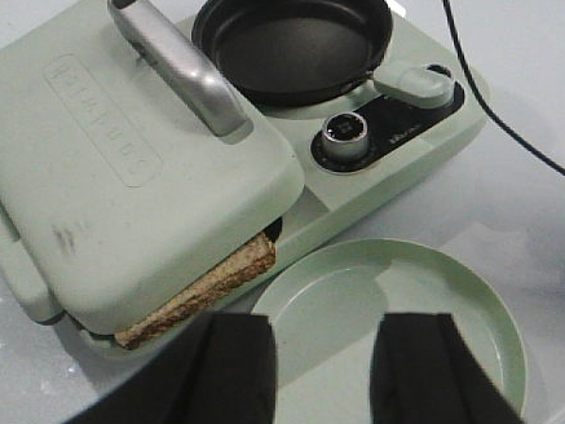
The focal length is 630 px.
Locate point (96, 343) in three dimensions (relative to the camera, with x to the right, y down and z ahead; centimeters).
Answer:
(-11.1, 7.9, 39.2)

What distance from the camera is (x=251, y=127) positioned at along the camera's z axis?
39.9cm

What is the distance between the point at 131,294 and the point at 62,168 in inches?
4.07

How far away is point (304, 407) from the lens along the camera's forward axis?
1.339ft

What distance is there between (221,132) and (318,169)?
88mm

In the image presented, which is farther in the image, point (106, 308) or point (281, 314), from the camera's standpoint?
point (281, 314)

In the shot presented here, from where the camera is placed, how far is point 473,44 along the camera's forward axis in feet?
1.975

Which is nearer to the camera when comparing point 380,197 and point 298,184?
point 298,184

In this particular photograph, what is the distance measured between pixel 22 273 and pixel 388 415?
0.342 metres

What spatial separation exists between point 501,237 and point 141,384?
0.432 meters

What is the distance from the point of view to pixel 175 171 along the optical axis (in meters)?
0.395

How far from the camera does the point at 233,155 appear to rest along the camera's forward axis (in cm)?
39.1

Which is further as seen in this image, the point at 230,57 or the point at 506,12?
the point at 506,12

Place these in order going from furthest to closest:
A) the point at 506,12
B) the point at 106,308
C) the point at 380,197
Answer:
the point at 506,12 > the point at 380,197 > the point at 106,308

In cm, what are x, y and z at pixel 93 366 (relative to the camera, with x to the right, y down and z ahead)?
(-12.9, 10.7, 45.0)

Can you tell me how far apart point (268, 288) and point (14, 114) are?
0.693 ft

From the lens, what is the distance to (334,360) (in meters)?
0.426

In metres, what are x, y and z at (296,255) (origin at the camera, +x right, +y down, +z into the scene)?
(0.010, 0.030, 0.444)

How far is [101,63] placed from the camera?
46.0 centimetres

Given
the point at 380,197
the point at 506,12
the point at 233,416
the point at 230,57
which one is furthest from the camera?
the point at 506,12

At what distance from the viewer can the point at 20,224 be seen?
40.6 cm

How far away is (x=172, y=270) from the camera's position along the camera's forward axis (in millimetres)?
375

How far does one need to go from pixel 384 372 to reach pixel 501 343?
1.131 ft
